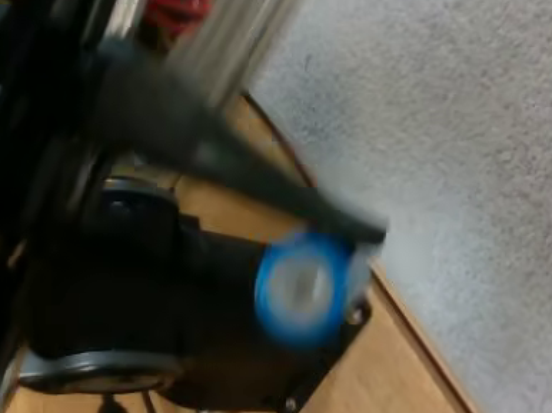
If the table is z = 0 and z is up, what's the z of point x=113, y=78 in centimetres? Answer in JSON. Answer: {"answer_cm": 24.3}
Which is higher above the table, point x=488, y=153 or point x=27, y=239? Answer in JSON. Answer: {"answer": "point x=27, y=239"}
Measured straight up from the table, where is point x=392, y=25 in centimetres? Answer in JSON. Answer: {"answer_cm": 0.0}
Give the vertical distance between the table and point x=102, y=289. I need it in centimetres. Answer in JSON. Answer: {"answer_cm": 22.9}
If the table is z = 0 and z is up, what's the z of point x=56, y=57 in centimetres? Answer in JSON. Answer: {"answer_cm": 25.0}
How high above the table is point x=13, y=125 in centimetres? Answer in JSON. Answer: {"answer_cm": 25.6}
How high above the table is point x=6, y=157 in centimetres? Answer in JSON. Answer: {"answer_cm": 25.6}
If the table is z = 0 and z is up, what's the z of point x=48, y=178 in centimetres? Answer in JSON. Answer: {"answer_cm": 24.6}
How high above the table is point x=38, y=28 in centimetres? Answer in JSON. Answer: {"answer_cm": 25.6}
